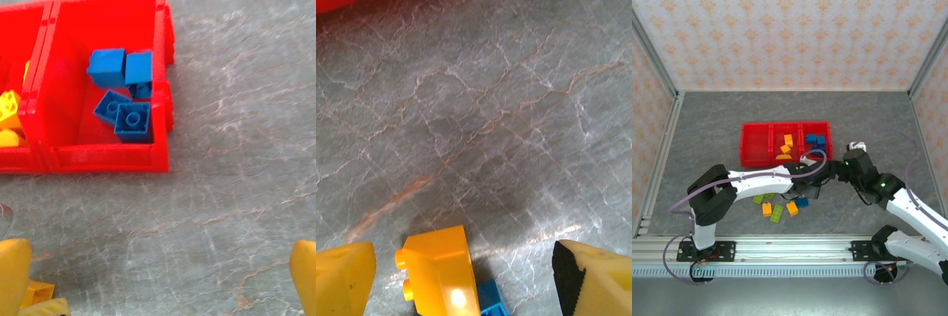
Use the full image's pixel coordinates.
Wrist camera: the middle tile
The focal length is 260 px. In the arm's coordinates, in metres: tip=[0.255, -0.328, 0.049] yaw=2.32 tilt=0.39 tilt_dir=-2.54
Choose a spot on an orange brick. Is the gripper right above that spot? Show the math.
Orange brick: at (436, 270)
Going straight down, the gripper lands at: (458, 243)
Gap right in the image ≈ -0.008 m
Gap up in the image ≈ -0.009 m
Image right, in the arm's axes = (cos(yaw), sin(yaw)) = (cos(2.32), sin(2.32)) = (-0.681, 0.732)
Image up, in the arm's axes = (-sin(yaw), cos(yaw)) = (-0.732, -0.681)
Move = gap right * image right + gap up * image up = -0.008 * (-0.681, 0.732) + (-0.009) * (-0.732, -0.681) = (0.012, 0.000) m
Goal = tip + move = (0.255, -0.328) + (0.012, 0.000) = (0.267, -0.328) m
Distance to move = sqrt(0.012^2 + 0.000^2) = 0.012 m
Lined up (within 0.02 m)? 0.012 < 0.02, so yes
